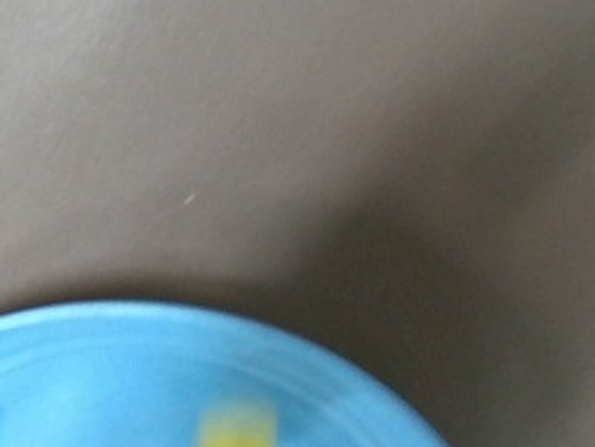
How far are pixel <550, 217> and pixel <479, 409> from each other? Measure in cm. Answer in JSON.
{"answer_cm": 5.5}
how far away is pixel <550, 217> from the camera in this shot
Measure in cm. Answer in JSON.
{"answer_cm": 22.4}
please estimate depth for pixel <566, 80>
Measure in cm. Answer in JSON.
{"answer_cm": 21.6}
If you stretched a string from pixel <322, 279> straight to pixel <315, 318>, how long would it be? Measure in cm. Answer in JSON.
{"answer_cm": 1.1}
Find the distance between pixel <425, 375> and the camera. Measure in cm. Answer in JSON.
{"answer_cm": 23.4}
